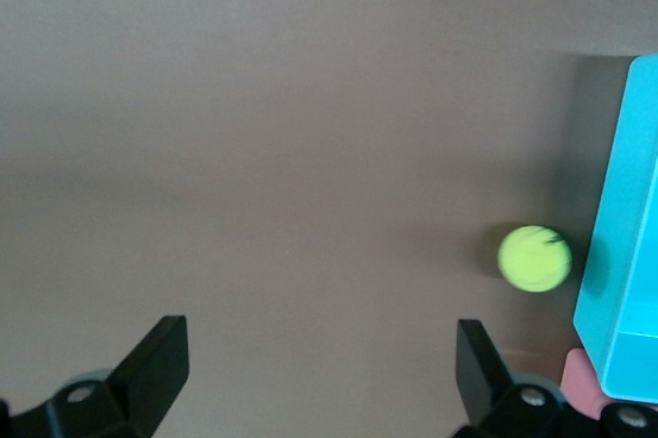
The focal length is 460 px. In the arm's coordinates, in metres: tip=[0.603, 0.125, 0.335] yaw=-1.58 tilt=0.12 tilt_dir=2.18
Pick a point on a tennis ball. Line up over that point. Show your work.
Tennis ball: pixel (534, 254)
Where the gripper would land: (372, 160)
Offset right in the picture: about 0.159 m
Offset up in the picture: about -0.080 m
Picture right, in the arm's axes = (cos(yaw), sin(yaw)) = (cos(-1.58), sin(-1.58)) = (-0.009, -1.000)
Picture up, in the arm's axes = (-sin(yaw), cos(yaw)) = (1.000, -0.009)
Move = offset right * picture right + offset up * picture up = 0.159 * (-0.009, -1.000) + (-0.080) * (1.000, -0.009) = (-0.081, -0.158) m
Goal = tip + move = (0.603, 0.125) + (-0.081, -0.158) = (0.522, -0.033) m
Length of the move = sqrt((-0.081)^2 + (-0.158)^2) = 0.178 m
Lined up before moving (within 0.02 m)? 0.178 >= 0.02, so no
